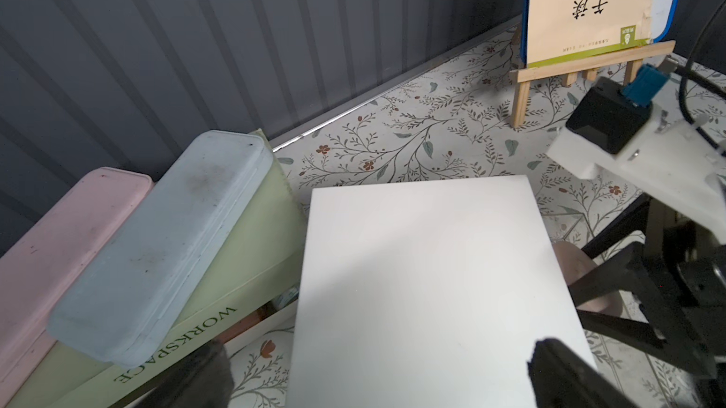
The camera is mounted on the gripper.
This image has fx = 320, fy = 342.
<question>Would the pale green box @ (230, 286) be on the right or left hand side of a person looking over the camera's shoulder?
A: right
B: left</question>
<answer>B</answer>
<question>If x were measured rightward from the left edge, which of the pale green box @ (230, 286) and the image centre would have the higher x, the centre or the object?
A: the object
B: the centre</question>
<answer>B</answer>
